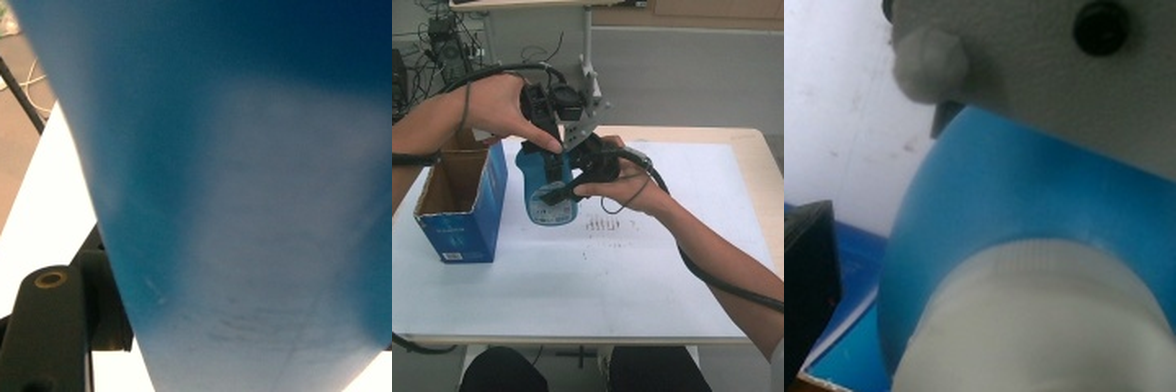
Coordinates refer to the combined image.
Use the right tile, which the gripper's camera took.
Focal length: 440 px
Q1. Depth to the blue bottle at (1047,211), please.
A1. Approximately 0.074 metres.

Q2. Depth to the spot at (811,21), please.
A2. Approximately 0.312 metres.

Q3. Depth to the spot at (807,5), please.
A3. Approximately 0.309 metres.

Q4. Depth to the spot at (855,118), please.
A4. Approximately 0.329 metres.

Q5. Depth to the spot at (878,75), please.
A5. Approximately 0.319 metres.

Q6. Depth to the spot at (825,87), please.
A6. Approximately 0.324 metres.

